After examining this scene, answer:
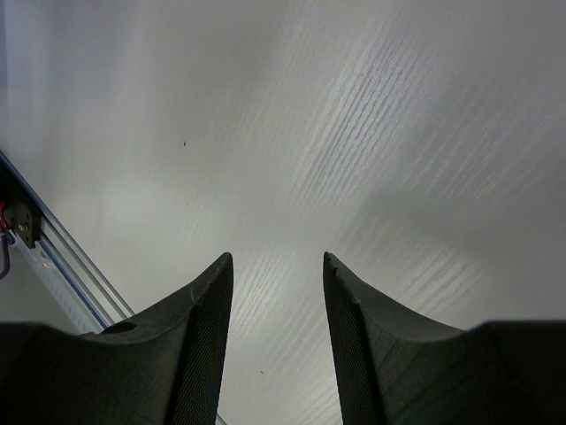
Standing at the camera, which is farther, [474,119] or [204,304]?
[474,119]

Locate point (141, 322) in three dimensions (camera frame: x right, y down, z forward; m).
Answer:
(-0.032, 0.025, 0.078)

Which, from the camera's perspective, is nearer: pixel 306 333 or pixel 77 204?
pixel 306 333

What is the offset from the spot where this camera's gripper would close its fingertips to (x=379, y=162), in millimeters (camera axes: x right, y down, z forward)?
(50, -45, 19)

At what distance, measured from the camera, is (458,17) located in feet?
0.442

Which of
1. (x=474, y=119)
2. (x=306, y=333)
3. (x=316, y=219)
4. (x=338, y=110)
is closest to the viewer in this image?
(x=474, y=119)

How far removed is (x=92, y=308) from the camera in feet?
1.337

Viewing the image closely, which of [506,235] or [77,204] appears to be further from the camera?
[77,204]

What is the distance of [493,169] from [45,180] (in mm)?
438

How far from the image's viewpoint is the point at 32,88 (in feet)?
1.152

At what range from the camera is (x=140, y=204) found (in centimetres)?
29.5

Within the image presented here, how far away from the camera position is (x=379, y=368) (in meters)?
0.065

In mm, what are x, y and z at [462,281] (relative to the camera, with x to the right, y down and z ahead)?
(85, 32, 161)

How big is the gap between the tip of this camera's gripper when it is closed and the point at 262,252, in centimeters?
8.1

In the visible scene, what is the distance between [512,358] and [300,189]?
0.551 feet

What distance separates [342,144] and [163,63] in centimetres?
14.2

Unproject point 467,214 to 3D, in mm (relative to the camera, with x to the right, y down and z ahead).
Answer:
(82, 1, 152)

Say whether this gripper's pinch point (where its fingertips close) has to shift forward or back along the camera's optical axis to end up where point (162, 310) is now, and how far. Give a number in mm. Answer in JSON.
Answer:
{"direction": "back", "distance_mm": 61}

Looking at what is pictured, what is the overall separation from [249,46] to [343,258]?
130 mm

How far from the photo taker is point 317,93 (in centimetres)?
17.7

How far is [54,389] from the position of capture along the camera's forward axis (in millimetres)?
37

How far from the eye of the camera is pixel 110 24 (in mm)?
254

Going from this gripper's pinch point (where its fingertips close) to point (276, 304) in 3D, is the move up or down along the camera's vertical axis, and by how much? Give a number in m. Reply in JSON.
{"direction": "down", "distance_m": 0.041}

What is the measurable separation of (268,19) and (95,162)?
8.79 inches

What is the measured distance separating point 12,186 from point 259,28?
0.412 metres

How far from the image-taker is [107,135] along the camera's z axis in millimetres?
296

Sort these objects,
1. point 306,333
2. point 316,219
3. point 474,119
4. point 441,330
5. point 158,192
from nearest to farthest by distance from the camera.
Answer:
point 441,330 < point 474,119 < point 316,219 < point 306,333 < point 158,192
